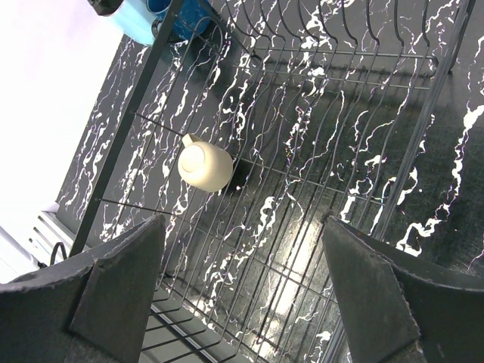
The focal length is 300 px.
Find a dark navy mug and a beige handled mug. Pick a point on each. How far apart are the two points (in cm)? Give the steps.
Dark navy mug: at (192, 13), depth ≈ 51.2 cm
Beige handled mug: at (206, 166), depth ≈ 37.7 cm
Gap across the image ≈ 27.9 cm
Depth gap = 51.2 - 37.7 = 13.5 cm
Distance = √(gap across the image² + depth gap²) = √(27.9² + 13.5²) = 31.0 cm
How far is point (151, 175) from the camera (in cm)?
53.9
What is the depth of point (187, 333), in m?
0.430
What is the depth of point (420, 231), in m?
0.306
